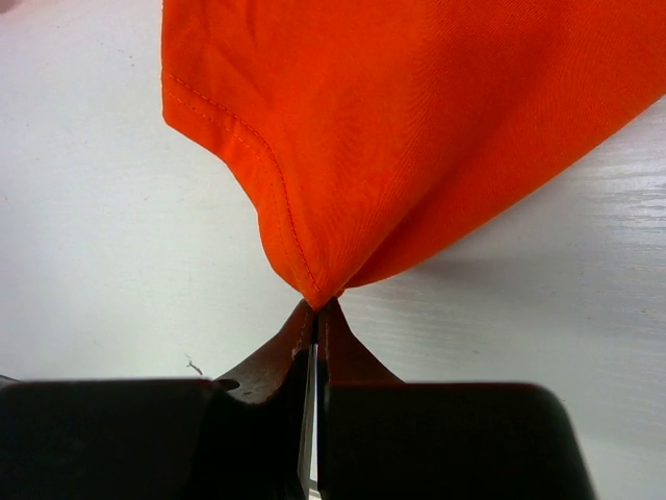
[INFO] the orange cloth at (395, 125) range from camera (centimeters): 12.8
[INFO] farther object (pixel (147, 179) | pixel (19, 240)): pixel (19, 240)
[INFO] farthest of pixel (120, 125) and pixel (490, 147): pixel (120, 125)
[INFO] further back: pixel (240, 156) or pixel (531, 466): pixel (240, 156)
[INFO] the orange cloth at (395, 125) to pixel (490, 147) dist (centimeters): 3.0
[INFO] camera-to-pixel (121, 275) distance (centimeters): 26.0
